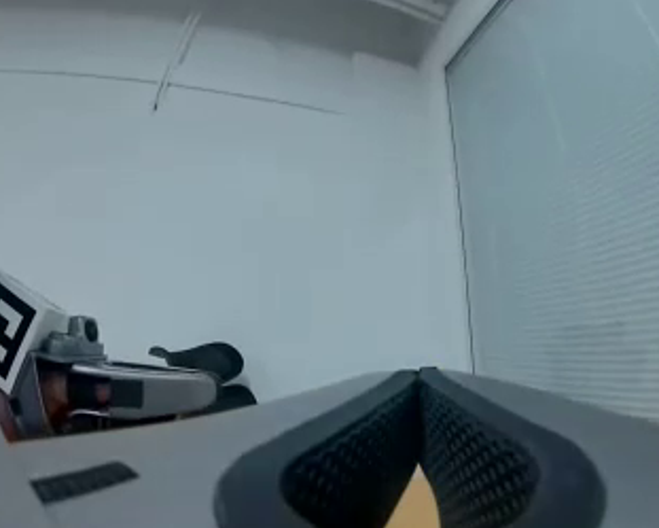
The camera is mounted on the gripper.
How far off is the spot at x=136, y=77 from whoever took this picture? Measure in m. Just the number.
1.38
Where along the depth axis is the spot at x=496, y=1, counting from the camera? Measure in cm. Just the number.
93
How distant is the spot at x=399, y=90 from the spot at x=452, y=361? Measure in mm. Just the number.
1477
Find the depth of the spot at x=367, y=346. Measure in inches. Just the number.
52
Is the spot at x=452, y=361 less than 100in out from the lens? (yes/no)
Yes
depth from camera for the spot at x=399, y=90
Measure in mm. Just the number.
1644
